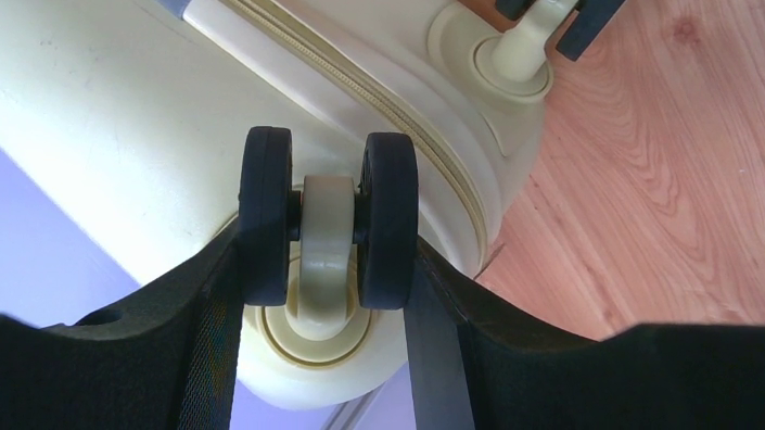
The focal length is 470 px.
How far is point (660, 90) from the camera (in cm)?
27.5
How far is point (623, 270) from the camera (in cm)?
37.7
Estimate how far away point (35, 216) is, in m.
0.572
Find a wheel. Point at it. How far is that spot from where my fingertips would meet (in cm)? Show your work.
Where the fingertips would meet: at (335, 232), depth ~ 14.9 cm
Wheel: at (389, 188), depth ~ 12.4 cm
Forward = object depth - fingertip depth = 12.4 - 14.9 = -2.5 cm
Right of the fingertips ~ 1.4 cm
Down from the fingertips ~ -1.5 cm
Total distance = sqrt(forward**2 + right**2 + down**2) = sqrt((-2.5)**2 + 1.4**2 + (-1.5)**2) = 3.2 cm
